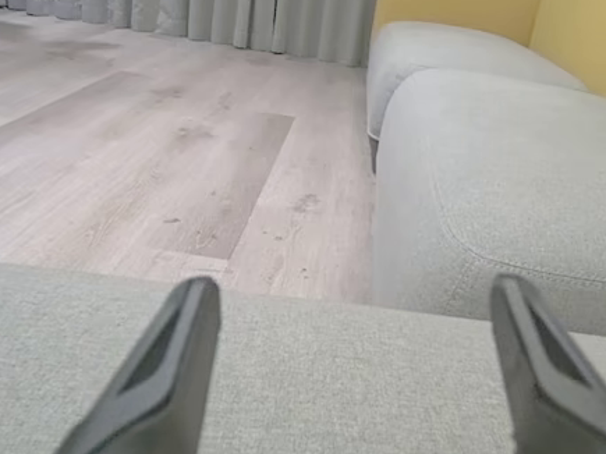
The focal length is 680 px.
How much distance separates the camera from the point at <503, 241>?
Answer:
Close to 64.2 cm.
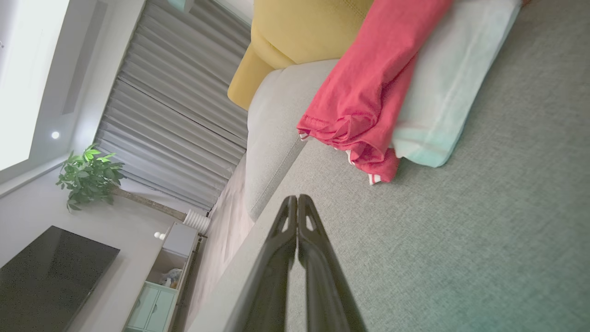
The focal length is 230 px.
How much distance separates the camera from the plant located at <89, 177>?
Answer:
Close to 273.5 cm.
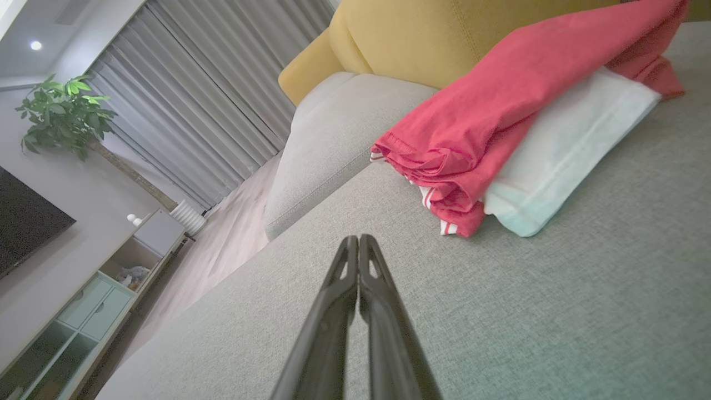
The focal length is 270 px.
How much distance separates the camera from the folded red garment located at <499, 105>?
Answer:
Close to 18.8 cm.
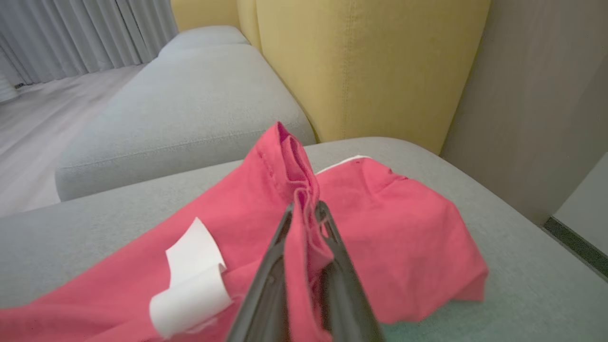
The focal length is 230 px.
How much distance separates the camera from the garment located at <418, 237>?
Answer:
Close to 16.0 cm.
